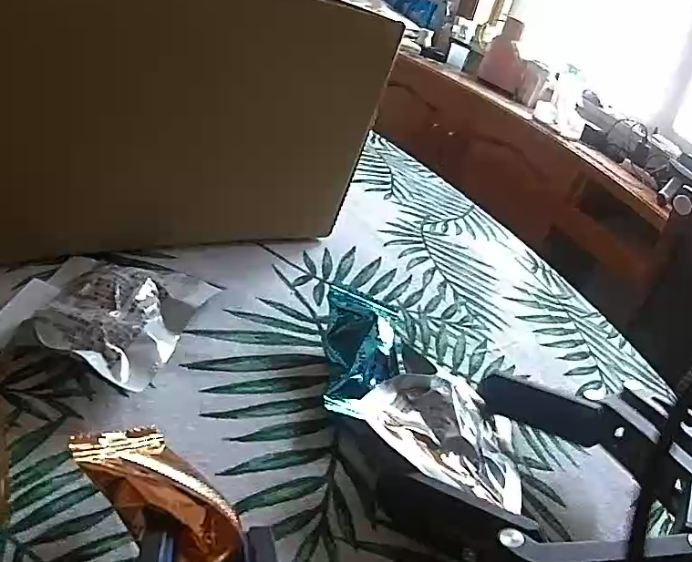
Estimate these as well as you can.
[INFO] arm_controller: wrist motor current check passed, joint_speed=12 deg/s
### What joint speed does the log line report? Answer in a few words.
12 deg/s

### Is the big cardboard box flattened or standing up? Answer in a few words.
Standing up

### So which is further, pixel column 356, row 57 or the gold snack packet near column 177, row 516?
pixel column 356, row 57

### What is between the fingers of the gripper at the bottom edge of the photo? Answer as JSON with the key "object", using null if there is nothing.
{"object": "shiny orange-gold packet"}

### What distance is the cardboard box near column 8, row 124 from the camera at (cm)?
16.1

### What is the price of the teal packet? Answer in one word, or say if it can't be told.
Unknown

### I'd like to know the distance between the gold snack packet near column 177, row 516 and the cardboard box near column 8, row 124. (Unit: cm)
14.3

